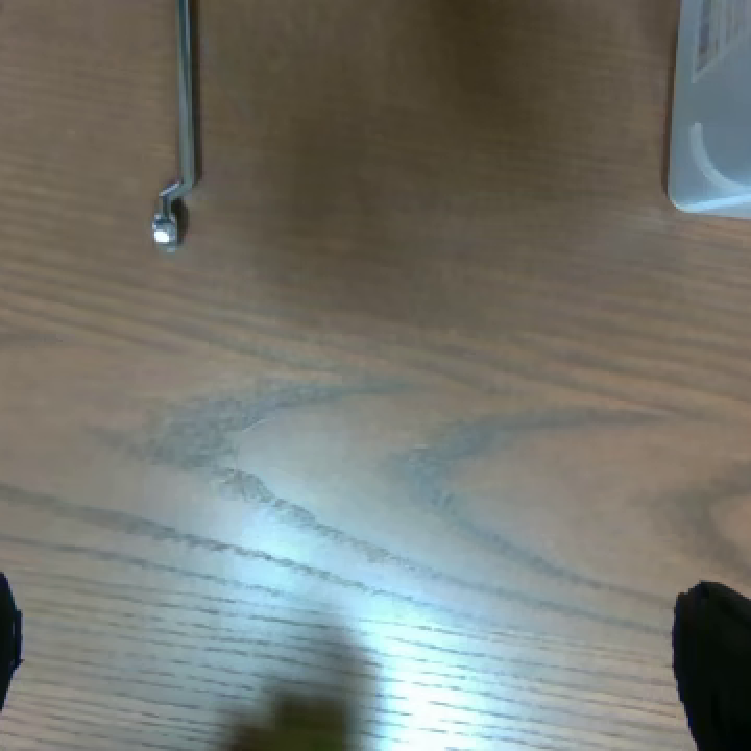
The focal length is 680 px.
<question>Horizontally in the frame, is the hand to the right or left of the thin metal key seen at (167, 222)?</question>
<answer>right</answer>
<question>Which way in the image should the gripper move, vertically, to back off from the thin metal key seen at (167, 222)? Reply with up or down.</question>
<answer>down</answer>
